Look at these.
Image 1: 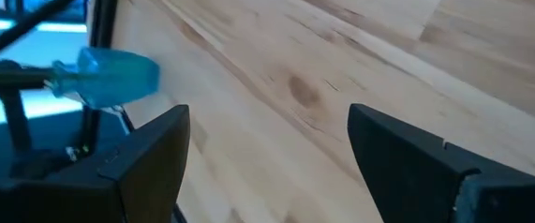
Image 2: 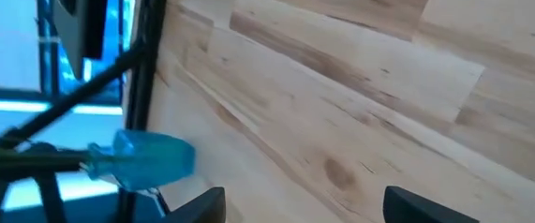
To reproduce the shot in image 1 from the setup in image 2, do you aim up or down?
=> down
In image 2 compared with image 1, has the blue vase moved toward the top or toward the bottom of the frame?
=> toward the bottom
